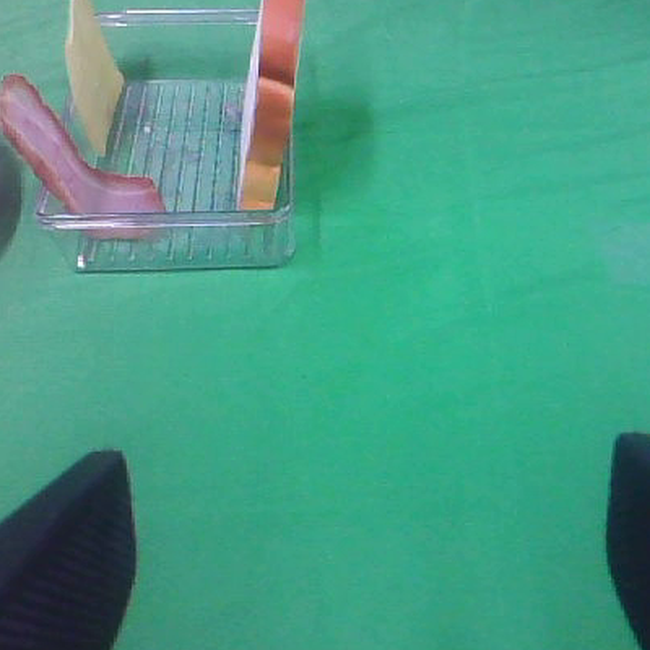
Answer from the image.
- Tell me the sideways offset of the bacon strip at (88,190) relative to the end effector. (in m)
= left: 0.149
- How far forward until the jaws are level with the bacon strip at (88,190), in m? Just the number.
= 0.361
